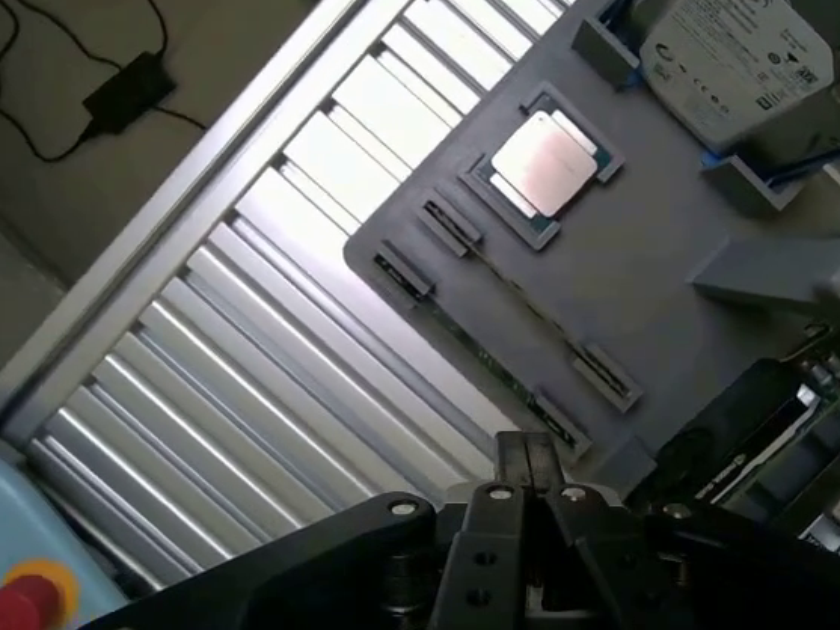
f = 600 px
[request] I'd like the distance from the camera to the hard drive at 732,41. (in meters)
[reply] Estimated at 0.22 m.
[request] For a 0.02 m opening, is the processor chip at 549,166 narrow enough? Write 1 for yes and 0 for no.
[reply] 0
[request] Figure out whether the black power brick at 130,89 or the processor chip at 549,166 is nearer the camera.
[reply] Looks like the processor chip.
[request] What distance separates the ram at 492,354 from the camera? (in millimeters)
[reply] It's about 311 mm away.
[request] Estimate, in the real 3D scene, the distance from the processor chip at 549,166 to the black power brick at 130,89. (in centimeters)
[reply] 116 cm or so.
